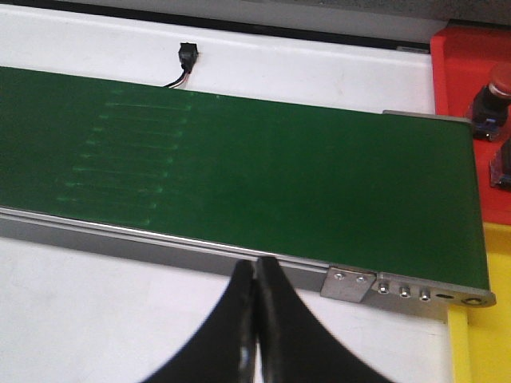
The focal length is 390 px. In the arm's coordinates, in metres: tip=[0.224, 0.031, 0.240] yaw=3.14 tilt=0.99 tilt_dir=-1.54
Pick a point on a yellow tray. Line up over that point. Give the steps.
Yellow tray: pixel (483, 343)
Where the gripper would land: below the image
Gap right in the image: about 0.163 m
Gap up in the image: about 0.033 m
Image right, in the arm's axes = (cos(yaw), sin(yaw)) = (cos(3.14), sin(3.14)) = (-1.000, 0.002)
Image up, in the arm's axes = (-sin(yaw), cos(yaw)) = (-0.002, -1.000)
Move = gap right * image right + gap up * image up = 0.163 * (-1.000, 0.002) + 0.033 * (-0.002, -1.000) = (-0.163, -0.033) m
New position = tip + move = (0.224, 0.031) + (-0.163, -0.033) = (0.061, -0.002) m
Distance to move = sqrt((-0.163)^2 + (-0.033)^2) = 0.166 m
Lined up already (within 0.02 m)? 0.166 >= 0.02, so no
